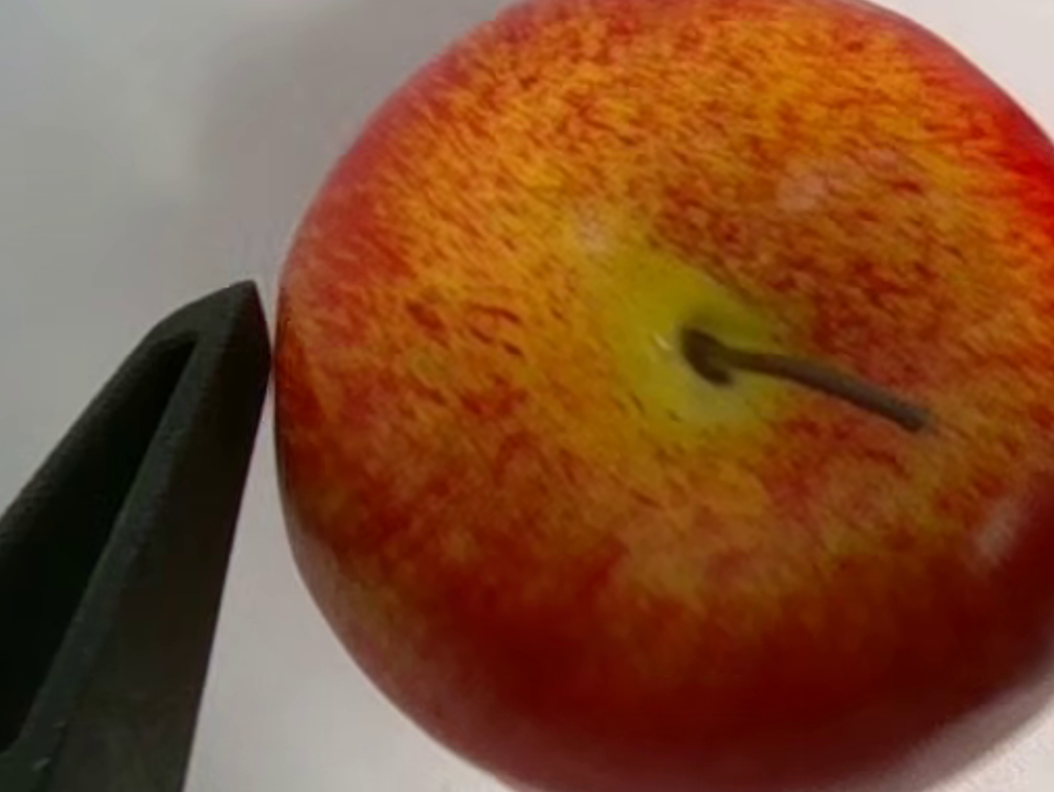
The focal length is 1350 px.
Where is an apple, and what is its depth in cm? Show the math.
Position in the image: (717, 332)
Endpoints: (463, 40), (930, 741)
Size in pixels = sqrt((930 - 463)^2 + (741 - 40)^2) = 842 px
True size: about 7.1 cm
Distance = focal length * true size / size in pixels = 1350 * 7.1 / 842 = 11.4 cm
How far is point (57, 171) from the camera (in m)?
0.18
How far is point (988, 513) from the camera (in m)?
0.11
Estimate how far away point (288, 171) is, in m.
0.18
